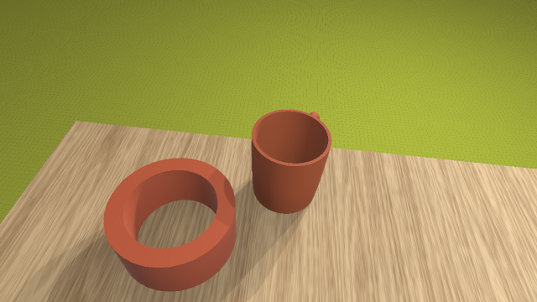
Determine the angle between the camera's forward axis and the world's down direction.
~43 degrees
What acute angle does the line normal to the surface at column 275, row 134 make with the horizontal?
~1 degree
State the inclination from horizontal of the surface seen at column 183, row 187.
~90 degrees
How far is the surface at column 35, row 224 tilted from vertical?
~90 degrees
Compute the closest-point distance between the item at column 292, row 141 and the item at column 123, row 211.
~0.027 m
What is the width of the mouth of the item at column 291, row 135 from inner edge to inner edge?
~0.066 m
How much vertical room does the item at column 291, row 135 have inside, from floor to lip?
~0.070 m
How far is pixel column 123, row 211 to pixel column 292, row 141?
~0.173 m
